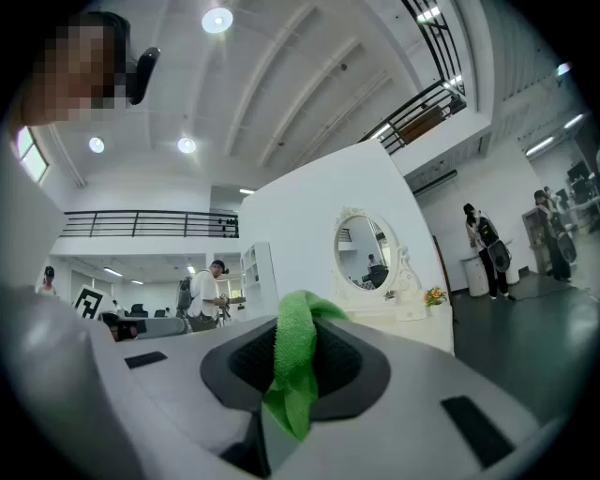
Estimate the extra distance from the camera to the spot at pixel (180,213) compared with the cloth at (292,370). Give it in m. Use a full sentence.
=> From the viewpoint, the spot at pixel (180,213) is farther than the cloth at (292,370) by approximately 3.50 meters.
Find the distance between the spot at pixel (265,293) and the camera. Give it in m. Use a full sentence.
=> The spot at pixel (265,293) appears at a camera distance of 2.03 meters.
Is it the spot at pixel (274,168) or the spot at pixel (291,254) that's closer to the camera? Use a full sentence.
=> Weighing the spot at pixel (274,168) against the spot at pixel (291,254) for camera distance, the nearer is the spot at pixel (291,254).
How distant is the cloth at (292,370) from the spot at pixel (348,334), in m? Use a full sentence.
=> The distance of the spot at pixel (348,334) from the cloth at (292,370) is about 0.04 meters.
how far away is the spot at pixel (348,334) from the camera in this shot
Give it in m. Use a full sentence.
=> From the viewpoint of this photo, the spot at pixel (348,334) is 0.07 meters away.
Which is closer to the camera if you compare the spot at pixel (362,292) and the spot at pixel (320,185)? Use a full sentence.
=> Of the spot at pixel (362,292) and the spot at pixel (320,185), the one in front from the camera's view is the spot at pixel (362,292).
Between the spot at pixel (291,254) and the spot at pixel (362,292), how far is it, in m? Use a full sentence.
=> The spot at pixel (362,292) and the spot at pixel (291,254) are 1.01 meters apart.
